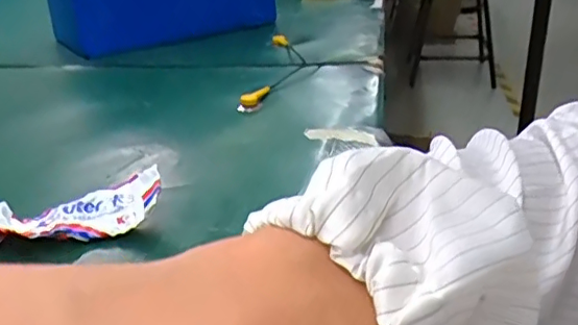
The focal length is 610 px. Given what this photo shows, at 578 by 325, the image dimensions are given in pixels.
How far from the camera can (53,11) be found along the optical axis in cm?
76.6

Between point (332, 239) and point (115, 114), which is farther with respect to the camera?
point (115, 114)

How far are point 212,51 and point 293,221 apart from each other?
1.755 feet

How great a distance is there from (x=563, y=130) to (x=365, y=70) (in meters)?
0.350

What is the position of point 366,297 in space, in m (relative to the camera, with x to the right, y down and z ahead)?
(0.018, 0.032, 0.142)

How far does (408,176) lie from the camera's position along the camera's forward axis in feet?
0.577

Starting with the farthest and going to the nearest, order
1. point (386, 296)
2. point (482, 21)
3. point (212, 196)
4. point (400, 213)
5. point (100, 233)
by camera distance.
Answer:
1. point (482, 21)
2. point (212, 196)
3. point (100, 233)
4. point (400, 213)
5. point (386, 296)

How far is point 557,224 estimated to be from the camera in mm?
237

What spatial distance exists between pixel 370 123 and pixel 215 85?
0.170 metres

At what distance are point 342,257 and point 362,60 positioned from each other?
19.63 inches

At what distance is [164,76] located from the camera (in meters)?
0.599

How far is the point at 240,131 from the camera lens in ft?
1.707

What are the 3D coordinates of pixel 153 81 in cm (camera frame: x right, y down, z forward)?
(-13.2, -7.9, 59.3)

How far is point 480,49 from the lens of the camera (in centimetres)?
213.3

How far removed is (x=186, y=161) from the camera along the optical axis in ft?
1.573

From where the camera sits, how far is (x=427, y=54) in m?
2.308

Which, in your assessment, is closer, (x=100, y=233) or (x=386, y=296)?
(x=386, y=296)

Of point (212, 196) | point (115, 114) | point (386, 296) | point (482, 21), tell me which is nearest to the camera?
point (386, 296)

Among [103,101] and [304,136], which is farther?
[103,101]

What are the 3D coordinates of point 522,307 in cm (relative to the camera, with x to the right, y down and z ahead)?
(6.3, 3.9, 16.5)

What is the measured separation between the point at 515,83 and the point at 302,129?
1.685 metres

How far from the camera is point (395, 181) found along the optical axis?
0.174m

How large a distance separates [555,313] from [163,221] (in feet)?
0.828
